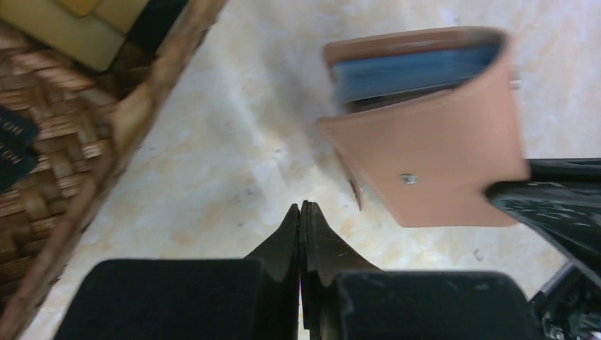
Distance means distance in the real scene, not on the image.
(1) Distance of pixel 360,213 relative to pixel 134,124?
Solution: 6.4 in.
(2) Distance of pixel 575,258 relative to pixel 195,115?
Solution: 7.5 in.
(3) Distance of pixel 215,132 relative to pixel 261,47?
Solution: 2.0 in.
(4) For this image, determine the depth of pixel 134,124.
Solution: 2.9 in.
(5) Distance of pixel 215,132 from the lens?
Solution: 6.2 in.
(6) Range to pixel 360,213?
Solution: 8.2 in.
(7) What's the range from the camera to pixel 575,258?
Solution: 5.5 in.
(8) Estimate how far from the lens pixel 195,115 is.
Solution: 6.0 in.
